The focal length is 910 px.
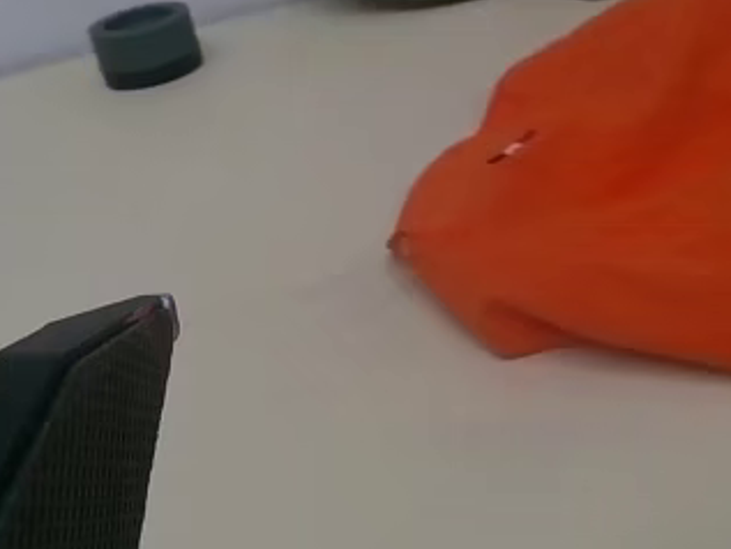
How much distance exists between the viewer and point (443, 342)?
28.8 centimetres

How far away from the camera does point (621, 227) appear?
0.945 ft

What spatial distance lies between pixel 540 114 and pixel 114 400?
30.3cm

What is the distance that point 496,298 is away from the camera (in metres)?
0.27

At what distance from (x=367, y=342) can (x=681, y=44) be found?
0.614ft

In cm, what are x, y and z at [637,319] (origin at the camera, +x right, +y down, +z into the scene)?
(7.7, 1.3, 25.6)

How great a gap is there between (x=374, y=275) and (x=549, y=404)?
9.6cm

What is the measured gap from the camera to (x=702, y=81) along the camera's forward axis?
35.4 cm

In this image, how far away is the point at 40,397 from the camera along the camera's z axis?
2.89 inches

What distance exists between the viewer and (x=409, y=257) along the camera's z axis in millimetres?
309

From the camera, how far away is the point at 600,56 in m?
0.39

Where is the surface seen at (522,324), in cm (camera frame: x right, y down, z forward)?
(4.8, 1.5, 27.5)

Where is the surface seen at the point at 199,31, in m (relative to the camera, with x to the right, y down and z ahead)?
(-0.110, -0.163, 0.608)

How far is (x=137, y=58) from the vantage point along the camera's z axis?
0.54 m

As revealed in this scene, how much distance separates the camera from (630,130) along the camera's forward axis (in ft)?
1.09
